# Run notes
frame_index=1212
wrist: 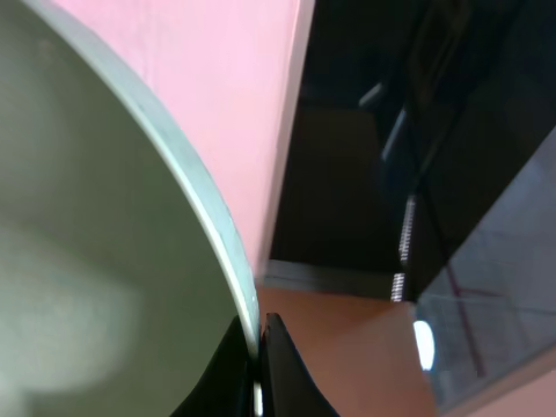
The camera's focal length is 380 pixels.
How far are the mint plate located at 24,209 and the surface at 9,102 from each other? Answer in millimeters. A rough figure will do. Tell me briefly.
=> ~37 mm
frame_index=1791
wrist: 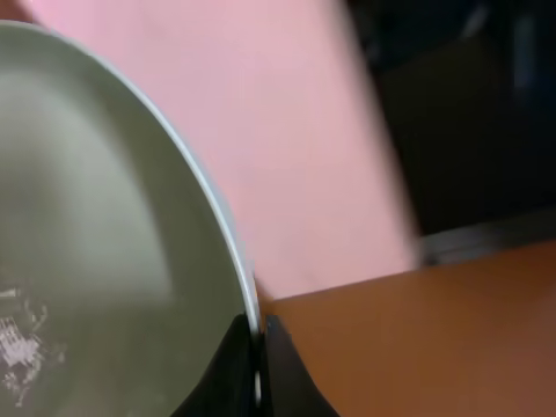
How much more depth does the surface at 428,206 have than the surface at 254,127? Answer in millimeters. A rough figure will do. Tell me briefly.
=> It's 251 mm deeper.
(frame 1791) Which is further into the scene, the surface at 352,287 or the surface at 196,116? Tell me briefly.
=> The surface at 352,287 sits farther back.
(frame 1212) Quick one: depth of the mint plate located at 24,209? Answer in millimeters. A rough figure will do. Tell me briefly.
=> Its depth is about 123 mm.
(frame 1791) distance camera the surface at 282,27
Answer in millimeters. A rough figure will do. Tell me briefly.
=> Roughly 497 mm.
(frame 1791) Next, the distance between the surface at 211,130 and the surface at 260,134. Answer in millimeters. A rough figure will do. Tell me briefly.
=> Around 79 mm, point to point.
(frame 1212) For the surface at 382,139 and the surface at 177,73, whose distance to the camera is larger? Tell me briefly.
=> The surface at 382,139, it's more distant.
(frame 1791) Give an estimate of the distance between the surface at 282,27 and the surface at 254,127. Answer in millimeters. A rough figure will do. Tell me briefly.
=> It's about 160 mm.
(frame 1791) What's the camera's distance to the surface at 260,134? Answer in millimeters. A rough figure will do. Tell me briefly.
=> Roughly 612 mm.
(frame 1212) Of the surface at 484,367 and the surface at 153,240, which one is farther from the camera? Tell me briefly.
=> the surface at 484,367
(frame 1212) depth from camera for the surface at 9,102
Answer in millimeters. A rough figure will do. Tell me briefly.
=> Around 104 mm.
